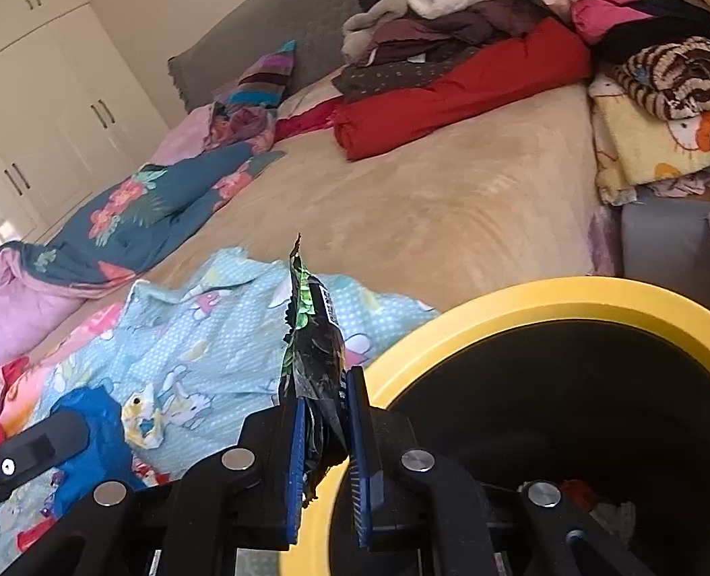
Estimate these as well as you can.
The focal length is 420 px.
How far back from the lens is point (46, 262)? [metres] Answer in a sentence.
Relative to the camera, point (46, 262) sits at a depth of 1.009 m.
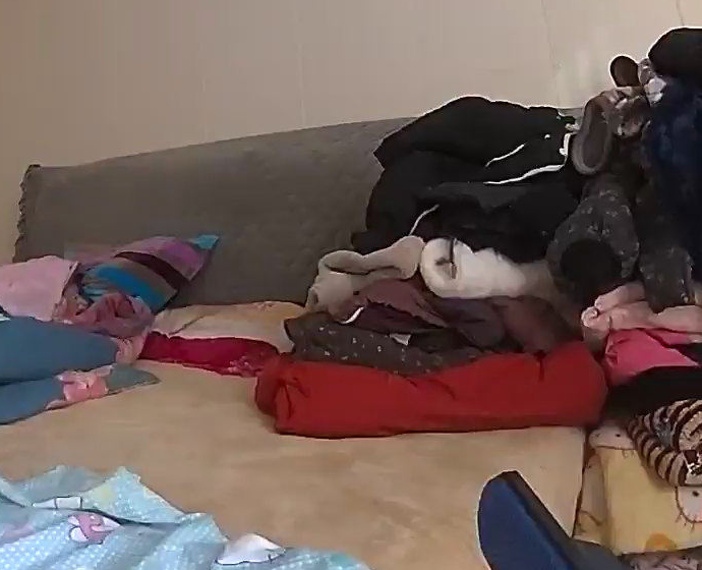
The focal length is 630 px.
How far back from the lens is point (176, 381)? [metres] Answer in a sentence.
Relative to the camera, point (176, 381) sits at a depth of 1.243 m.
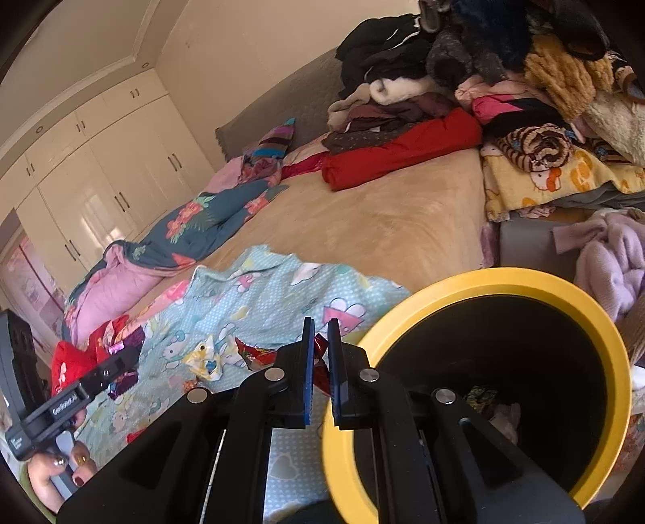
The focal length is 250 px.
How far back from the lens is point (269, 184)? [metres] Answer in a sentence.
Relative to the camera, point (269, 184) sits at a depth of 1.157 m.
